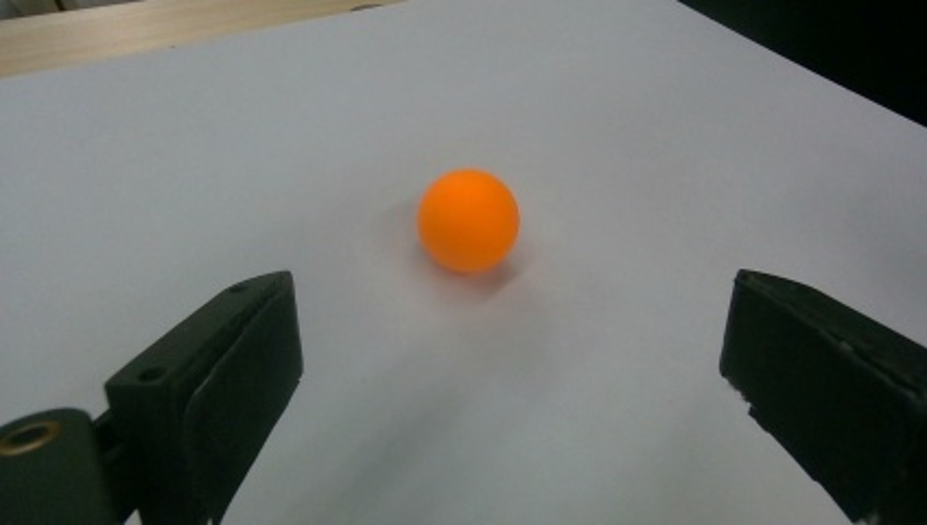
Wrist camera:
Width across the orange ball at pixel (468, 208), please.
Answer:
3.8 centimetres.
